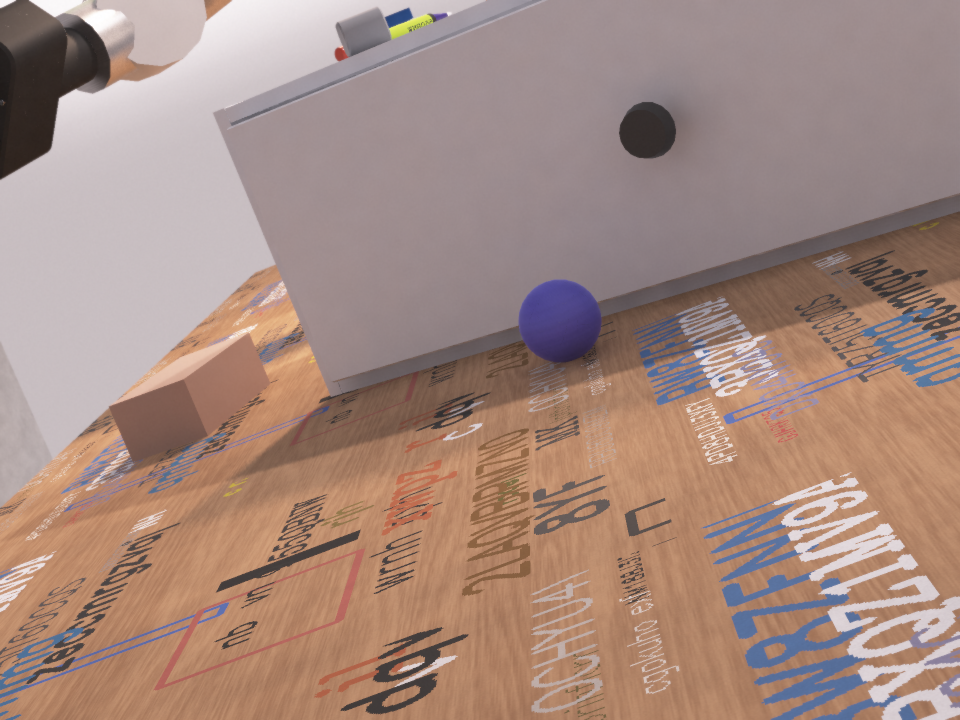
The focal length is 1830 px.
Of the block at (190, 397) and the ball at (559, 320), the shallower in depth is the ball.
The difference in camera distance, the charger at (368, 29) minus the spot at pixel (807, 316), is 8.8 in.
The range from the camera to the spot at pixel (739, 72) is 34.6 in.
